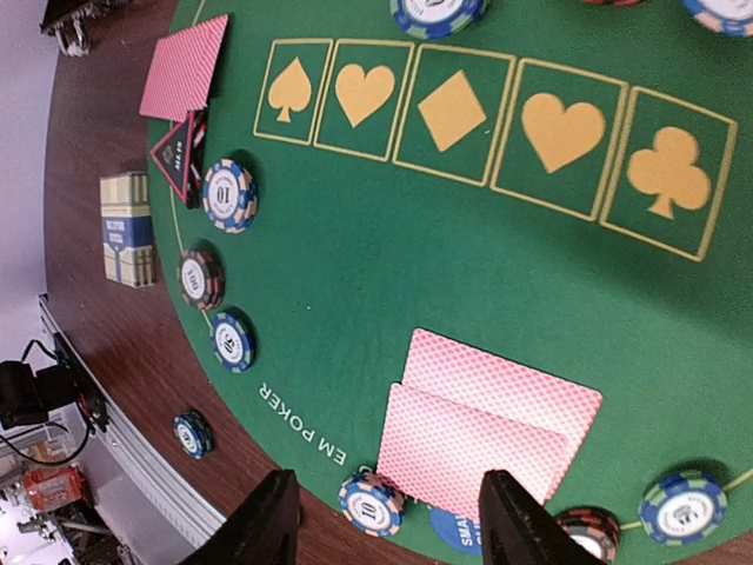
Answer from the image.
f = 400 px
Is the card @ 440,444 beyond where the jaws end up after a 9.2 cm advance along their pointing direction? Format: JSON
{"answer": false}

In this wrist-cam shot, is the card @ 440,444 on the left or the right side of the fingers? Format: JSON
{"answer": "right"}

